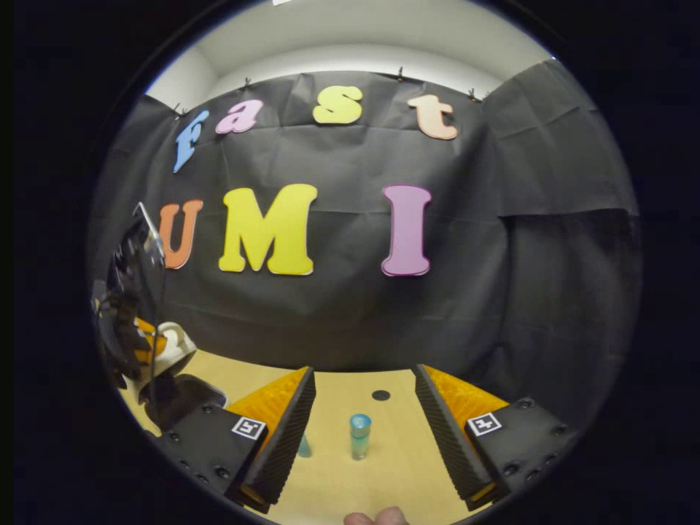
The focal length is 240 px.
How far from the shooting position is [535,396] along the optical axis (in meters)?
0.50

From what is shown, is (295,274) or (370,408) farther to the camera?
(295,274)

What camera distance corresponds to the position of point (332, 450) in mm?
355

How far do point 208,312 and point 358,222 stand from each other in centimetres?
62.8

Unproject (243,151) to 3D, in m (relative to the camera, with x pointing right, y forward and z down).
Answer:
(-0.375, 0.700, -0.454)

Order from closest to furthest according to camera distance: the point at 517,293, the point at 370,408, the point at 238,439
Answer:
the point at 238,439 → the point at 370,408 → the point at 517,293

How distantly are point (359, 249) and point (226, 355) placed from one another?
664 mm

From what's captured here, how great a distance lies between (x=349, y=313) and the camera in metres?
0.73

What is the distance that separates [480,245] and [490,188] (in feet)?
0.84

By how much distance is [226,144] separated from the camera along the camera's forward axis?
2.292 ft

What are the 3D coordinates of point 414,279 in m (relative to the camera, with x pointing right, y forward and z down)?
(0.204, 0.733, 0.058)

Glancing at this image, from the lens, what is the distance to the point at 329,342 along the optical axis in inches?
29.34

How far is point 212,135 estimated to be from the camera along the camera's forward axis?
0.69 meters

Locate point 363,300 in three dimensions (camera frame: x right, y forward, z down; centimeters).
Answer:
(4.2, 72.6, 12.9)

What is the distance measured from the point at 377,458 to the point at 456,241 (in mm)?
740

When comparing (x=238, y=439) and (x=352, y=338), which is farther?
(x=352, y=338)

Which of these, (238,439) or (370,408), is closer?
(238,439)

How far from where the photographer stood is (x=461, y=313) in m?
0.74

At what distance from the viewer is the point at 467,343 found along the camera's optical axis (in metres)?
0.75

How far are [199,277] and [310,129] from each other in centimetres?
69.7

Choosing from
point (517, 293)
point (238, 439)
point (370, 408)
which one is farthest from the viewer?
point (517, 293)

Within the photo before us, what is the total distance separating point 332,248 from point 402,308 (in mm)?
305

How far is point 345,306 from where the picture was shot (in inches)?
28.59
